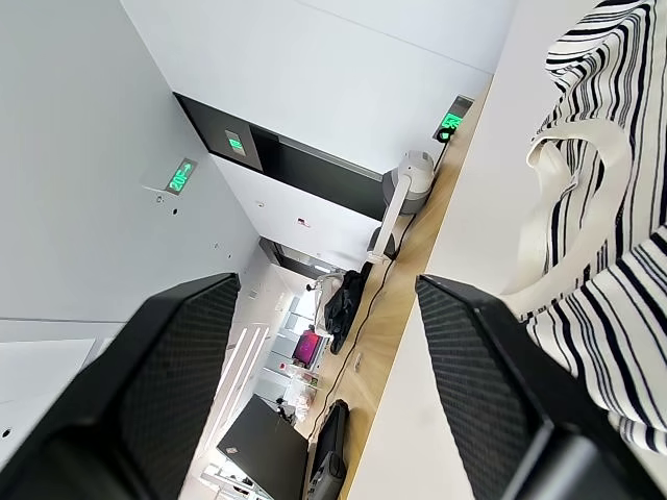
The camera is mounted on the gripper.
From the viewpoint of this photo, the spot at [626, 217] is 15.2 centimetres away.
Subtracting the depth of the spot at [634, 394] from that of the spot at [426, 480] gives 13.8 centimetres.
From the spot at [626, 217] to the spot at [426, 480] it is 23.0 centimetres.
